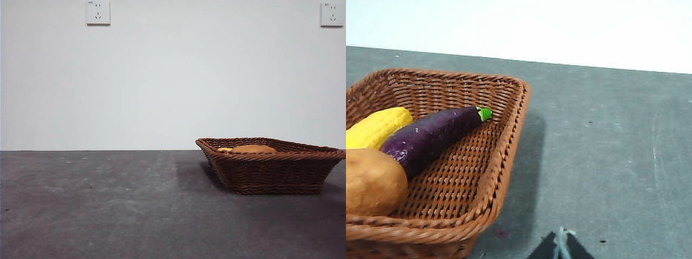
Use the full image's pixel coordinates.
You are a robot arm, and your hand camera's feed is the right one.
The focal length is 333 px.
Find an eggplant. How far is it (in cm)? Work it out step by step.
Position in the image: (429, 137)
Edges: (425, 116), (448, 147)
Size in the image = √((448 − 425)² + (147 − 116)²) = 39 px
Actual size ≈ 3.9 cm
Distance from the camera = focal length × actual size / size in the image = 333 × 3.9 / 39 = 33.3 cm
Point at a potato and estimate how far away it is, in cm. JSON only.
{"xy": [358, 182], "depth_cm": 23.9}
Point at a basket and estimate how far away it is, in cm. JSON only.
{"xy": [487, 202], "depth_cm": 22.8}
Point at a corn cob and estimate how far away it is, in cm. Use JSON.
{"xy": [369, 128], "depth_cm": 31.9}
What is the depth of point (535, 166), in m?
0.386
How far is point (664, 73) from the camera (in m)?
0.744
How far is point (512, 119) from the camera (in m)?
0.337
